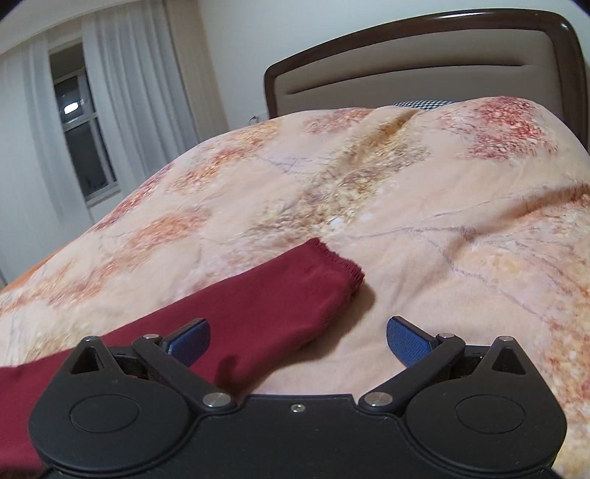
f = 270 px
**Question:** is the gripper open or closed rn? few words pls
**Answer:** Wide open

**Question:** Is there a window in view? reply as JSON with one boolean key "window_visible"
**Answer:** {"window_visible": true}

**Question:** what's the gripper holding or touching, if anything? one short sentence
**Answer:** The gripper isn't holding anything between its fingers.

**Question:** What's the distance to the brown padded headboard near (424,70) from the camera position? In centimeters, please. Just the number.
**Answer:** 76.4

